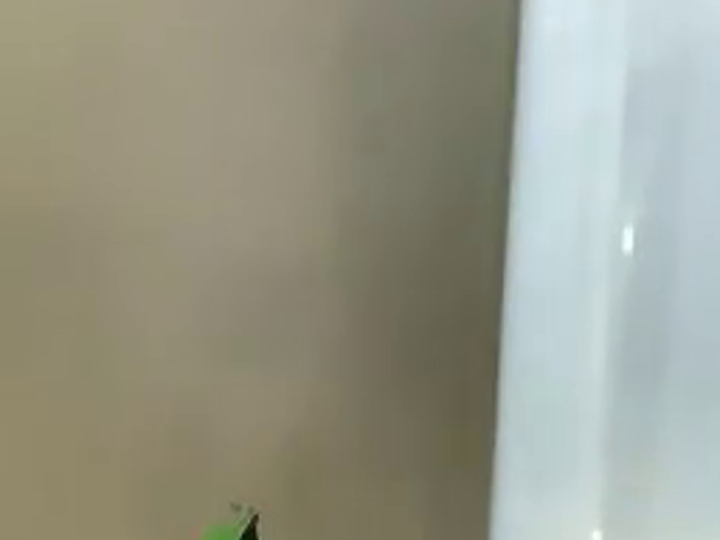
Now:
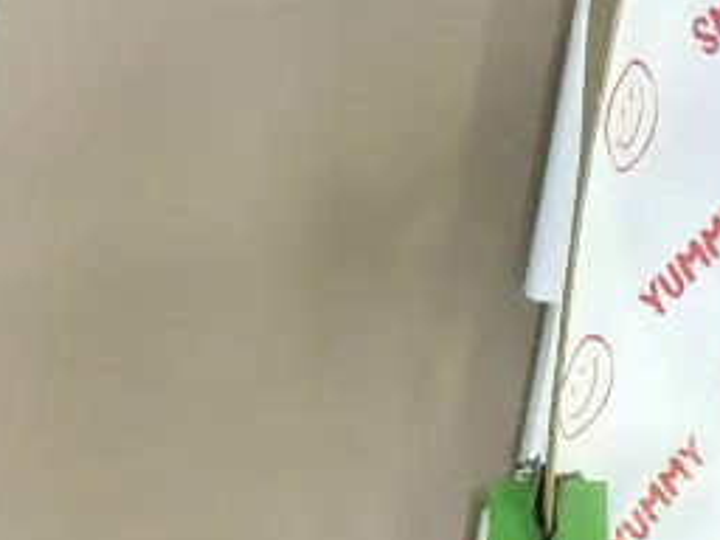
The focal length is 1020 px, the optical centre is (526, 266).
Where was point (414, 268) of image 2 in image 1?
[277, 488]
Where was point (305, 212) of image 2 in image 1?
[46, 396]
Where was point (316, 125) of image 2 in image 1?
[29, 223]
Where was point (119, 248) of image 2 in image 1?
out of view
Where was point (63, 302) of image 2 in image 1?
out of view
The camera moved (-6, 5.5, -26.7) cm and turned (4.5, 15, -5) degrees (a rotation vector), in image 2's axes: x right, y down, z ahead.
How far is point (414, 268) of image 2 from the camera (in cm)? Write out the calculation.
Match in image 1: (277, 488)
Lens distortion: too large to triangulate
Depth by eye ~ 45.3 cm
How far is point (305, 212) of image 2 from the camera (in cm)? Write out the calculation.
Match in image 1: (46, 396)
Lens distortion: too large to triangulate
Depth by eye ~ 43.5 cm
